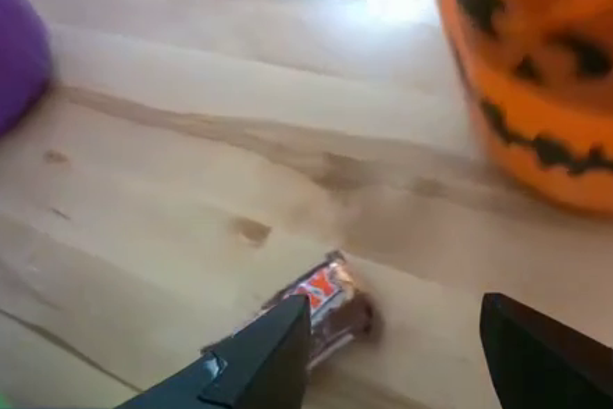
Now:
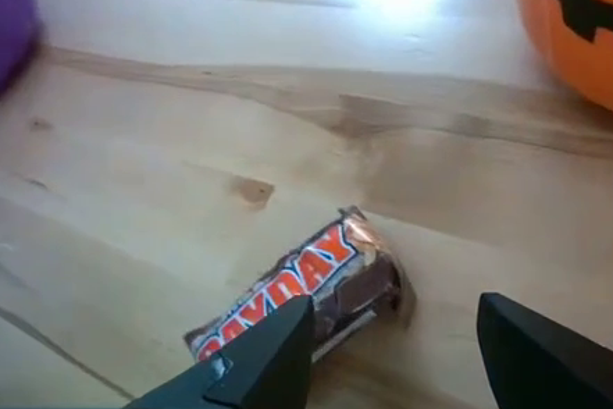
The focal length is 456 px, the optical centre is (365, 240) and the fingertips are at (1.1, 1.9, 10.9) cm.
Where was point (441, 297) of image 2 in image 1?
[406, 325]
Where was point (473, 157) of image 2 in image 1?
[431, 214]
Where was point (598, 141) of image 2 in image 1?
[522, 206]
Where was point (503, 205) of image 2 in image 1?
[453, 253]
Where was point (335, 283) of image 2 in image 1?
[323, 312]
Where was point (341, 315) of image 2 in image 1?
[328, 337]
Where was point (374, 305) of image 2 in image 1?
[352, 330]
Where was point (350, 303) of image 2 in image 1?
[335, 329]
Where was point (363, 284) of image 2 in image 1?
[344, 314]
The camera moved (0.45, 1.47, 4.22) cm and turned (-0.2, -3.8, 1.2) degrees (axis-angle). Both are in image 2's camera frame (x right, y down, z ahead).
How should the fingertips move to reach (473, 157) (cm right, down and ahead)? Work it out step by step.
In image 1: (431, 214)
Lens distortion: small
With the camera's turn undone = (431, 214) rotated by (0.2, 3.8, -1.2) degrees = (462, 210)
Shift in y = 210 − 157 = 53 px
Pixels from centre = 210 − 240 = -30 px
Depth = (focal length × move down − pixels from centre × move ahead) ÷ shift = (456 × 1.47 − (-30) × 4.22) ÷ 53 = (670.32 − (-126.6)) ÷ 53 = 796.92 ÷ 53 = 15.0 cm
Right of the camera = (x − centre x) × depth ÷ focal length = (473 − 365) × 15.0 ÷ 456 = 3.6 cm
Down from the camera = (y − centre y) × depth ÷ focal length = (157 − 240) × 15.0 ÷ 456 = -2.7 cm
Offset = (right, down, depth) − fingertips = (3.6, -2.7, 15.0) − (1.1, 1.9, 10.9) = (2.5, -4.6, 4.1) cm
Between the fingers? no
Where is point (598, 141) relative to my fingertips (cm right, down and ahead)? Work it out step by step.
In image 1: (522, 206)
Lens distortion: small
With the camera's turn undone = (522, 206) rotated by (0.2, 3.8, -1.2) degrees = (556, 200)
Shift in y = 200 − 141 = 59 px
Pixels from centre = 200 − 240 = -40 px
Depth = (focal length × move down − pixels from centre × move ahead) ÷ shift = (456 × 1.47 − (-40) × 4.22) ÷ 59 = (670.32 − (-168.8)) ÷ 59 = 839.12 ÷ 59 = 14.2 cm
Right of the camera = (x − centre x) × depth ÷ focal length = (598 − 365) × 14.2 ÷ 456 = 7.3 cm
Down from the camera = (y − centre y) × depth ÷ focal length = (141 − 240) × 14.2 ÷ 456 = -3.1 cm
Offset = (right, down, depth) − fingertips = (7.3, -3.1, 14.2) − (1.1, 1.9, 10.9) = (6.2, -5.0, 3.3) cm
Between the fingers? no
